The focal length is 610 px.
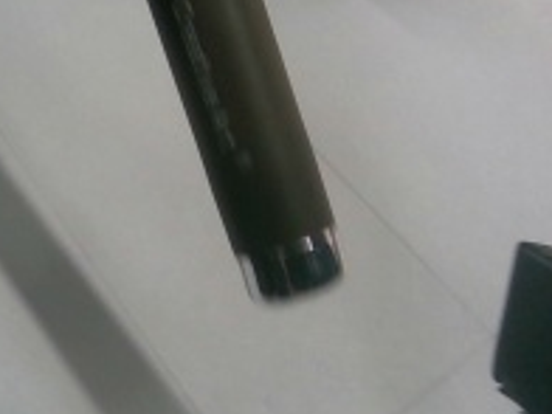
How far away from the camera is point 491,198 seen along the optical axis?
239mm

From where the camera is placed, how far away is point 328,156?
23.2cm

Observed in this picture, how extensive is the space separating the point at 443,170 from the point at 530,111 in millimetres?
54

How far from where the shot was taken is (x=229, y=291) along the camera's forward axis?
19.3 centimetres

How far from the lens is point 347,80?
0.25m

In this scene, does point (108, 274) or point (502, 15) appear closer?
point (108, 274)

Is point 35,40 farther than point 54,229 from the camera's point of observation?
Yes

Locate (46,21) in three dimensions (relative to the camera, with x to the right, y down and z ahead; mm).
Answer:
(-91, -74, 234)

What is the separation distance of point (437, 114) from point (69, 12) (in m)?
0.15

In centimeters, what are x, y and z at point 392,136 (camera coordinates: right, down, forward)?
(4.2, -2.6, 24.4)

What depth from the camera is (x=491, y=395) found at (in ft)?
0.65

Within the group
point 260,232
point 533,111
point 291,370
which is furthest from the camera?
point 533,111

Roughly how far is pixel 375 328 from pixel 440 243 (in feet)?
0.14

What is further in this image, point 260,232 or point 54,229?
point 54,229

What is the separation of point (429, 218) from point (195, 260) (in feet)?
0.28

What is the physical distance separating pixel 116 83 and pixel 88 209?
57mm

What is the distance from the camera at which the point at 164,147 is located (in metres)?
0.21

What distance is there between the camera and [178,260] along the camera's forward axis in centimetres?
19.4

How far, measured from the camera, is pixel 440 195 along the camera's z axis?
9.21 inches

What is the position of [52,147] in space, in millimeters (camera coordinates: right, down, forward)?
(-78, -21, 204)

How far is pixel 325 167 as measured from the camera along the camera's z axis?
22.8cm

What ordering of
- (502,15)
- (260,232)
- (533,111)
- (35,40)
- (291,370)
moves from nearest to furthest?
(260,232)
(291,370)
(35,40)
(533,111)
(502,15)
